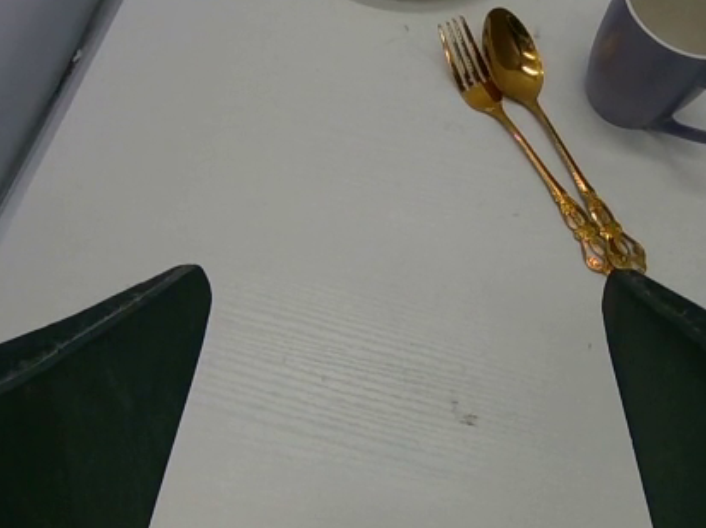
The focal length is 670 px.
Q1. Hit the purple mug sideways toward the nearest side edge of the frame. Which way is that, right or left?
A1. right

Q2. Which sideways error, right or left from the camera's view, does the purple mug have when the gripper is the reference?
A2. right

